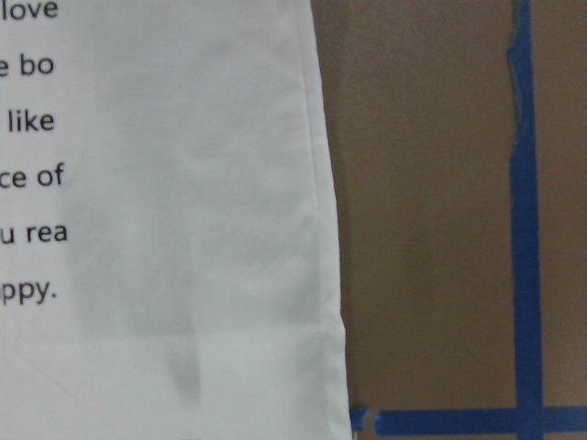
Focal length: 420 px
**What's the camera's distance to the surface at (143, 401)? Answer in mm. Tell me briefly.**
The estimated depth of the surface at (143, 401) from the camera is 156 mm.

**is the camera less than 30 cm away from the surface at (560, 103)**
yep

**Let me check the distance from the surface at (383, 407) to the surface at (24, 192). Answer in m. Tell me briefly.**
Going straight from the surface at (383, 407) to the surface at (24, 192) covers 0.154 m.

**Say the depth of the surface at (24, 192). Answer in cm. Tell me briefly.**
Measured from the camera, the surface at (24, 192) is 15.6 cm away.

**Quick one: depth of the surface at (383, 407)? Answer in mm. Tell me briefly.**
The z-distance from the camera to the surface at (383, 407) is 156 mm.

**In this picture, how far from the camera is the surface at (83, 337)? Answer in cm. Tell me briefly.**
In camera coordinates, the surface at (83, 337) has a depth of 15.7 cm.

